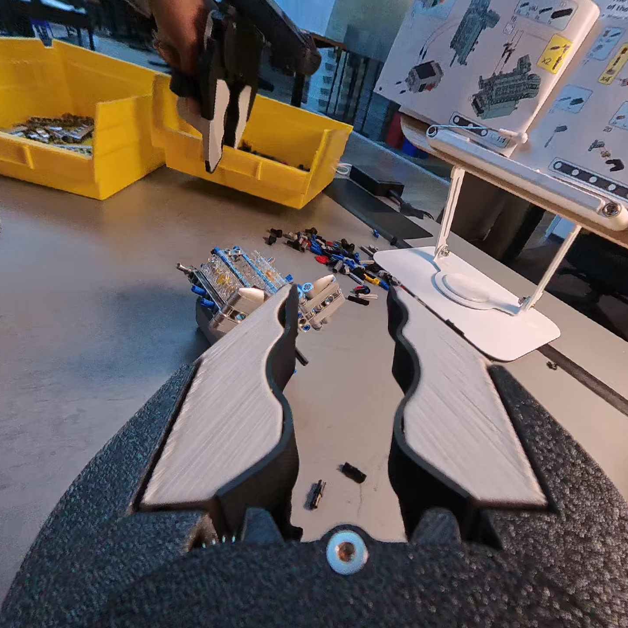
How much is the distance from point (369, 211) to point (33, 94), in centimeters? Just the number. 51.9
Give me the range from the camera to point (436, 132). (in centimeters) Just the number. 37.2
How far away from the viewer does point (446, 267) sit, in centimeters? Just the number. 48.4
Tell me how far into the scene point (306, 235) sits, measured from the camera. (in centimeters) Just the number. 48.1
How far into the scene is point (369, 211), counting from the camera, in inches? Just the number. 24.3
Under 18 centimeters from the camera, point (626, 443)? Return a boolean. False
